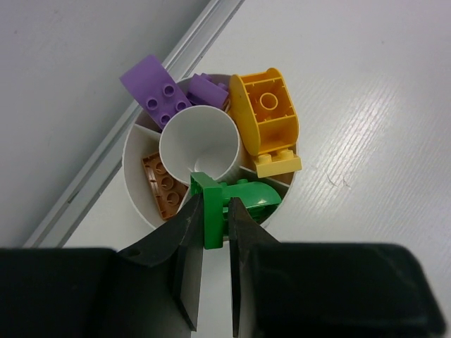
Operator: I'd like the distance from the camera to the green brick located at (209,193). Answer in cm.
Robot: approx. 14 cm
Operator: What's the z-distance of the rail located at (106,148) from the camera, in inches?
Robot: approx. 15 in
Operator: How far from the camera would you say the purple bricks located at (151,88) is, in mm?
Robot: approx. 200 mm
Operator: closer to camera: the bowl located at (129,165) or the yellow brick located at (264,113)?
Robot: the yellow brick
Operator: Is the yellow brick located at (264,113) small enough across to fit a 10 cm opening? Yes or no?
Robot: yes
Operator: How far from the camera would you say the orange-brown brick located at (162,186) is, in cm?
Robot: approx. 25 cm
